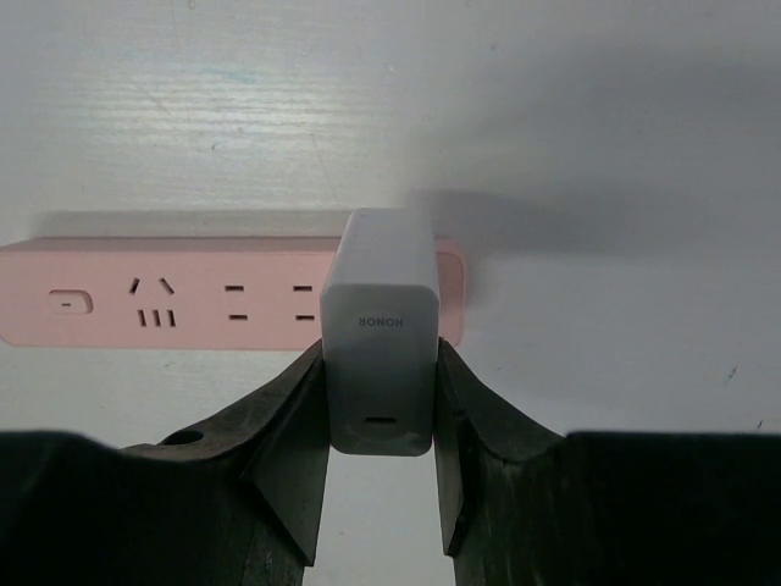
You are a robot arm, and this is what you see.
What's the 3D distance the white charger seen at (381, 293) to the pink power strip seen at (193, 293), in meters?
My estimate is 0.112m.
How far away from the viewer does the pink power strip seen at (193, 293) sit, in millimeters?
It's about 194mm away.
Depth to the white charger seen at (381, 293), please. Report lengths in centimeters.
Approximately 11.6cm.
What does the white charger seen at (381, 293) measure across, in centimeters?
It measures about 2.9cm.
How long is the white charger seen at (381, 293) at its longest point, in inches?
Looks like 3.1in.
